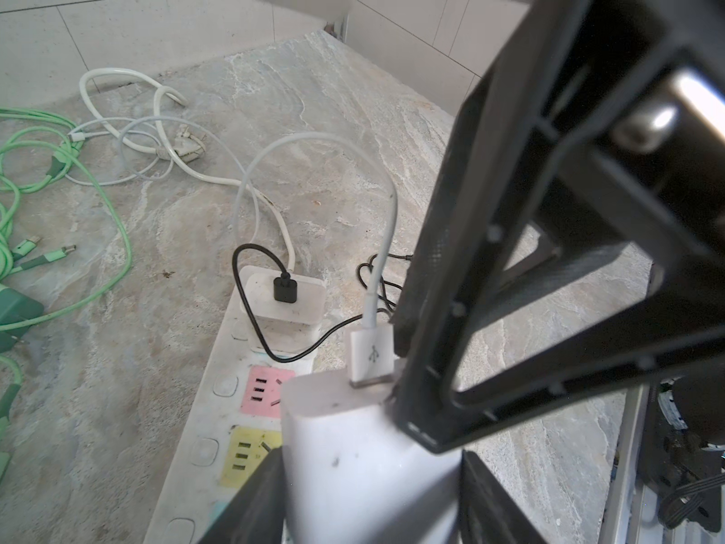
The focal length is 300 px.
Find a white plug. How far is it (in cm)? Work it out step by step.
Pixel: (364, 461)
Edge pixels: (282, 456), (461, 456)
Size in the image = 461 - 282 = 179 px
Real size ≈ 4.8 cm
Depth = focal length × real size / size in the image = 300 × 4.8 / 179 = 8.0 cm
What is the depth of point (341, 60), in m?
0.555
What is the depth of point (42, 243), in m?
0.271
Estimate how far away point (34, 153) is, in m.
0.316
